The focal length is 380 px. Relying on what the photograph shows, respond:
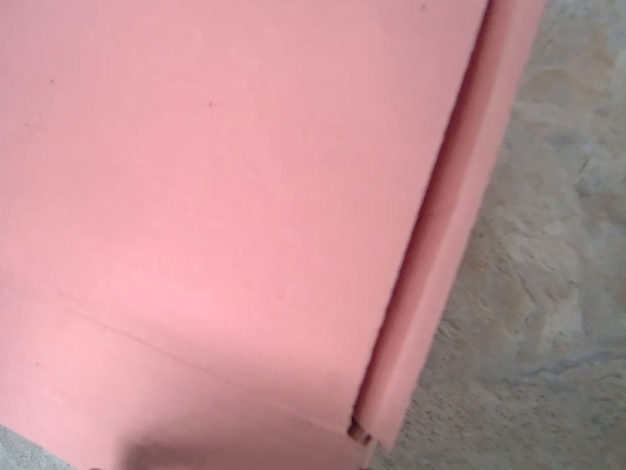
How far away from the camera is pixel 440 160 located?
9.4 centimetres

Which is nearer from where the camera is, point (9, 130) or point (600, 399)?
point (9, 130)

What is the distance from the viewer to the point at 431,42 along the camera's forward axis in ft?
0.317

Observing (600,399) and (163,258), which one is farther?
(600,399)

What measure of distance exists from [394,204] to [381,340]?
28 millimetres

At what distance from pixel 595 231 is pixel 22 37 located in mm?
174

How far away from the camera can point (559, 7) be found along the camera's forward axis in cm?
14.0

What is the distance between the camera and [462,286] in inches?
5.06

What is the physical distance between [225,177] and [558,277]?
99mm

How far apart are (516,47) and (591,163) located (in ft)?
0.180

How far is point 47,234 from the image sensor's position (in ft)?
0.304

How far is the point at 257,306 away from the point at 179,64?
0.206 ft

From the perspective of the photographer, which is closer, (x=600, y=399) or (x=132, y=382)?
(x=132, y=382)

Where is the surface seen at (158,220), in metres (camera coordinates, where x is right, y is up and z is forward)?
(-0.040, 0.003, 0.092)

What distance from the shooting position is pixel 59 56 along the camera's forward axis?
10.0 centimetres

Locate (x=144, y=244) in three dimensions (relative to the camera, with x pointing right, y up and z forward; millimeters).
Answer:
(-44, -2, 91)

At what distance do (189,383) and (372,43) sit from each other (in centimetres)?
8.6

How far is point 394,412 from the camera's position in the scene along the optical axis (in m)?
0.084

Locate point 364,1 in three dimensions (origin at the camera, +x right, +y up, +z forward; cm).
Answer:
(1.0, 5.0, 9.9)

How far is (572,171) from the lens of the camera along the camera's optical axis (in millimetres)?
133

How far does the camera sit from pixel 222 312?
88 millimetres
